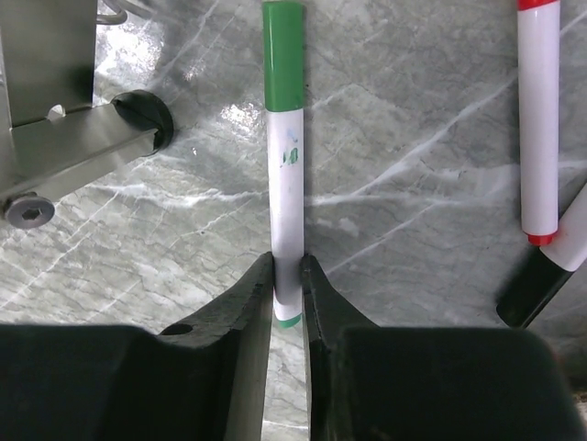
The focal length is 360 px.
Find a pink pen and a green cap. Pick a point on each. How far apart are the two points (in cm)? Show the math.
Pink pen: at (538, 16), depth ≈ 8.9 cm
Green cap: at (282, 16), depth ≈ 10.3 cm
Gap in the image plane ≈ 6.5 cm
Depth gap = 10.3 - 8.9 = 1.4 cm
Straight-line distance = sqrt(gap in the image plane^2 + depth gap^2) = sqrt(6.5^2 + 1.4^2) = 6.6 cm
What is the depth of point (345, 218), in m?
0.14
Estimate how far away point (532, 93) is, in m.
0.10
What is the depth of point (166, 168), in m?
0.14
